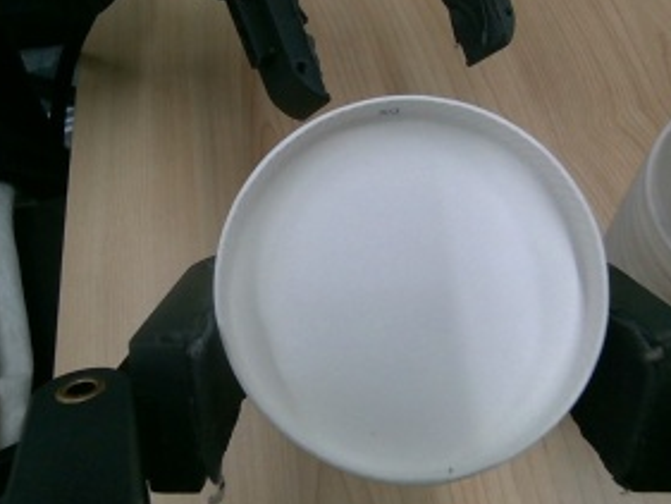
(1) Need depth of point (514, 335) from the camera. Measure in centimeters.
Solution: 7.4 cm
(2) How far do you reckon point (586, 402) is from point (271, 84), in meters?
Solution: 0.127 m
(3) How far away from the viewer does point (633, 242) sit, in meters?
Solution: 0.138 m
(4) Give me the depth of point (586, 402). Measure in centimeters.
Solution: 8.3 cm
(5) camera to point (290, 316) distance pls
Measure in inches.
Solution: 3.0 in
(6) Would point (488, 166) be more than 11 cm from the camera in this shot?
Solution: nope
